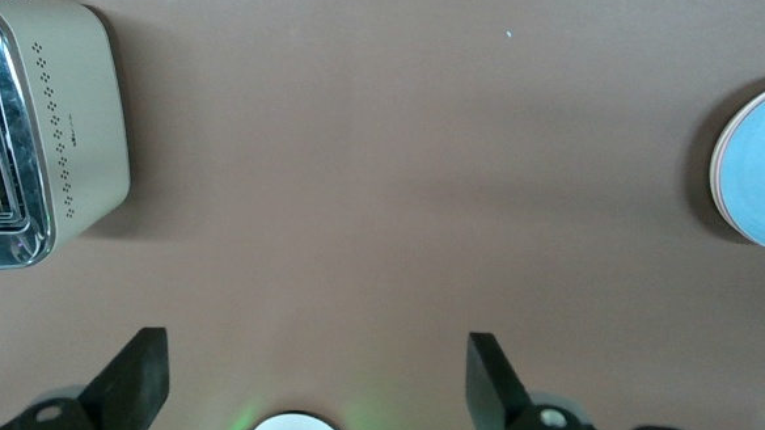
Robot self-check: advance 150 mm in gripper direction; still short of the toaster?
Yes.
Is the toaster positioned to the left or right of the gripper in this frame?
left
